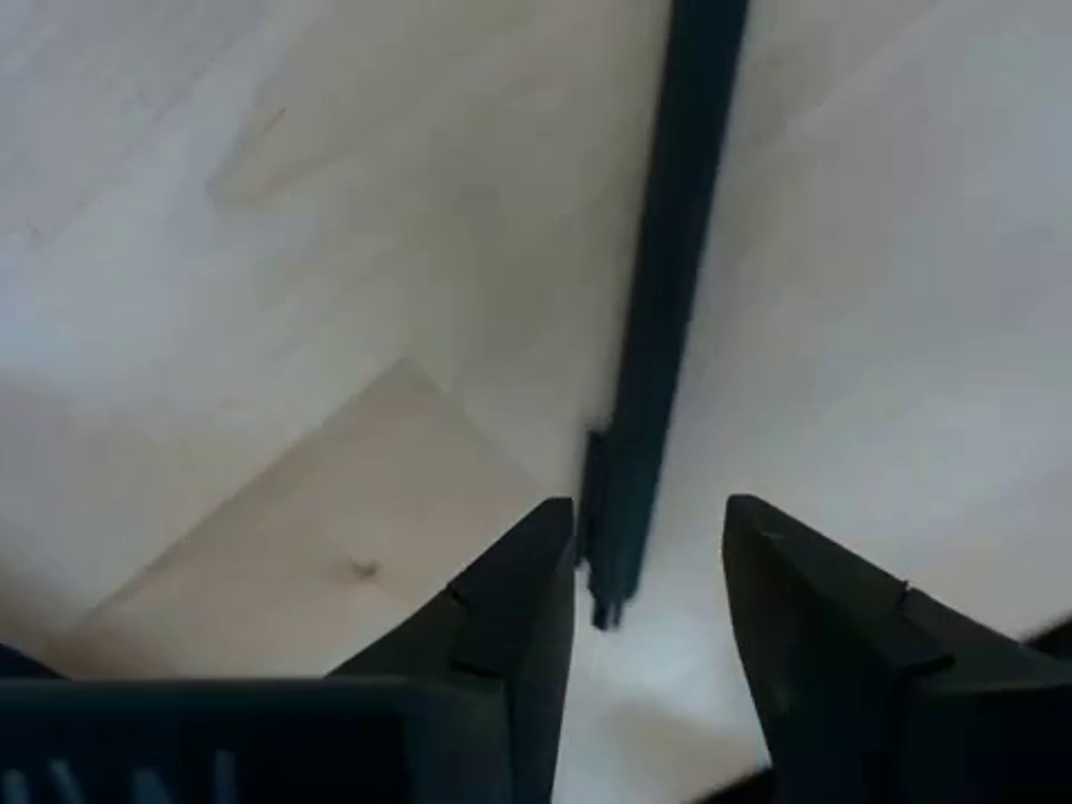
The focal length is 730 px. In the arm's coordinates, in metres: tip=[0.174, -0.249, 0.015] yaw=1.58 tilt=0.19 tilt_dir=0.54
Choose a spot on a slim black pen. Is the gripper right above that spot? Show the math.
Slim black pen: at (666, 266)
Spot straight below the gripper: (622, 450)
Offset right in the image ≈ 0.006 m
Offset up in the image ≈ 0.035 m
Image right, in the arm's axes = (cos(yaw), sin(yaw)) = (cos(1.58), sin(1.58)) = (-0.009, 1.000)
Image up, in the arm's axes = (-sin(yaw), cos(yaw)) = (-1.000, -0.009)
Move = offset right * image right + offset up * image up = 0.006 * (-0.009, 1.000) + 0.035 * (-1.000, -0.009) = (-0.035, 0.006) m
Target = tip + move = (0.174, -0.249) + (-0.035, 0.006) = (0.139, -0.243) m
Length of the move = sqrt((-0.035)^2 + 0.006^2) = 0.036 m
Lined up (within 0.02 m)? 0.036 >= 0.02, so no
